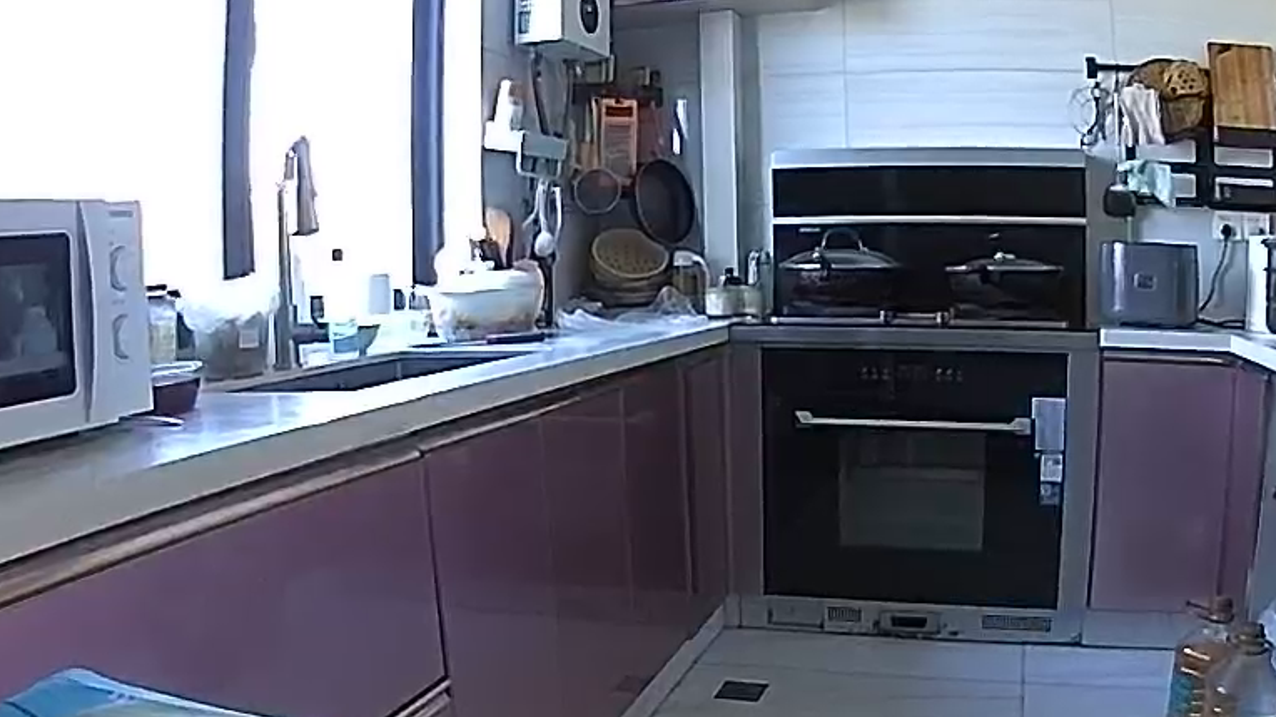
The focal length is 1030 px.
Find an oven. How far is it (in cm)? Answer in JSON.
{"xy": [927, 463], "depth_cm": 243.2}
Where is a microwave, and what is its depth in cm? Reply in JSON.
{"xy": [17, 335], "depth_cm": 79.3}
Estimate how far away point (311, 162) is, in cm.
142.7
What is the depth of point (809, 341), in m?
2.45
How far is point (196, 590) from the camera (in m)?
0.82
